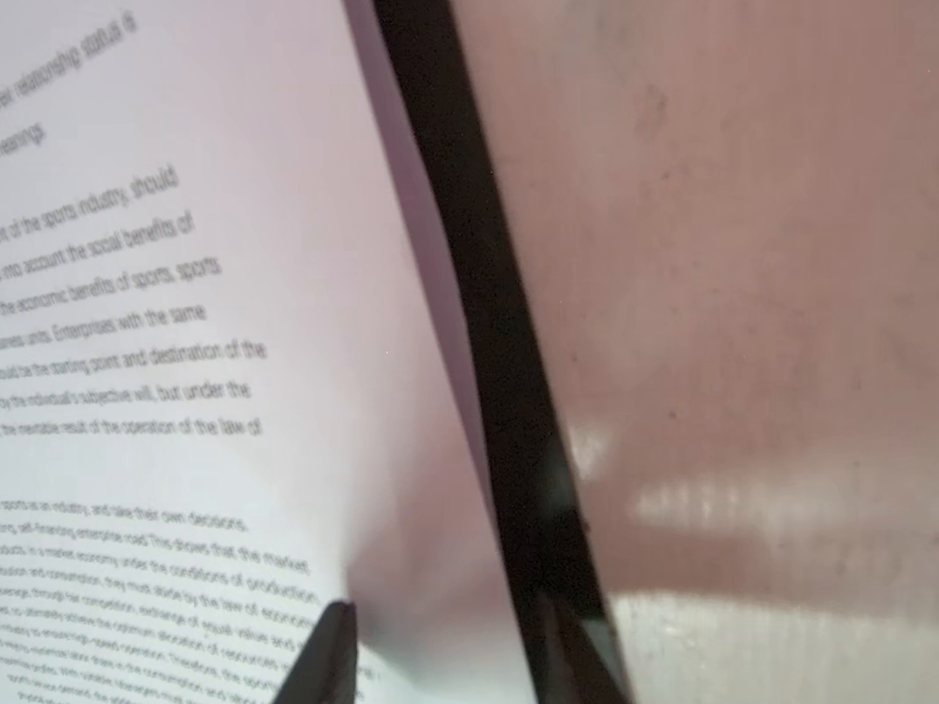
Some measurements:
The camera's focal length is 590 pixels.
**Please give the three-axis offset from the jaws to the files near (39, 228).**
6.5 centimetres left, 5.3 centimetres up and 3.2 centimetres forward from the fingertips.

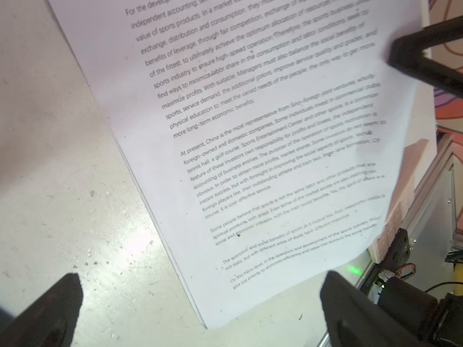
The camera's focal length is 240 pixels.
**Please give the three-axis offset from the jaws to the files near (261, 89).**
4.9 centimetres right, 4.7 centimetres up and 11.5 centimetres forward from the fingertips.

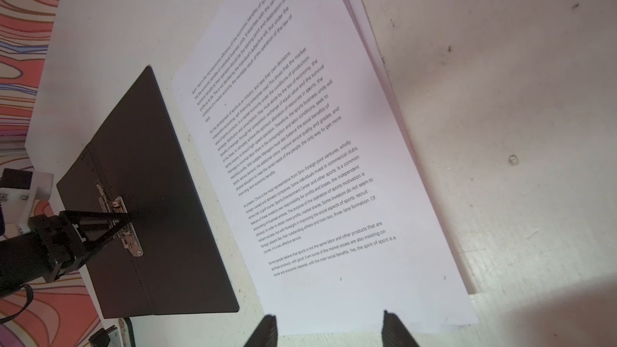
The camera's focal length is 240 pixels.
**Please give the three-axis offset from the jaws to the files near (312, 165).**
1.0 centimetres left, 1.4 centimetres up and 13.4 centimetres forward from the fingertips.

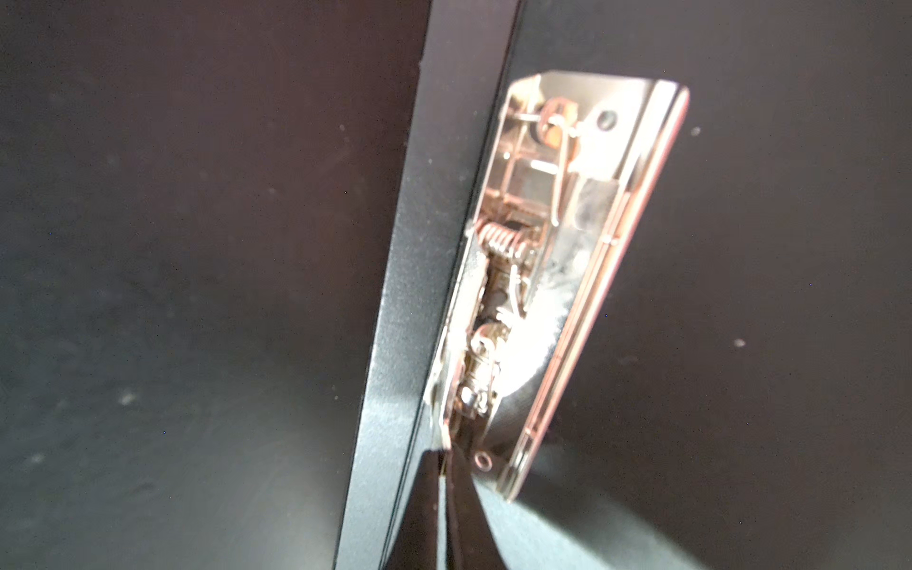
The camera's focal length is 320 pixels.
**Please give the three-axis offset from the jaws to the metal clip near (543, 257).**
2.6 centimetres right, 5.9 centimetres up and 0.9 centimetres forward from the fingertips.

